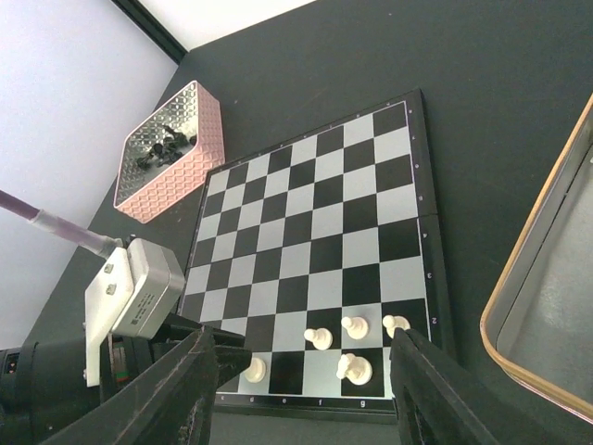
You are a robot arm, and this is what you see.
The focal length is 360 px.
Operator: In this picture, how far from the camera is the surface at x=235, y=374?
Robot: The camera is 26.4 centimeters from the surface at x=235, y=374.
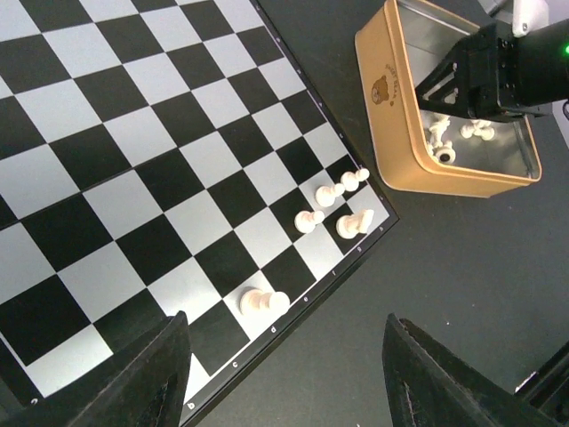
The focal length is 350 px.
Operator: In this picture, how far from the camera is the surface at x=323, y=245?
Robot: The camera is 25.8 centimeters from the surface at x=323, y=245.
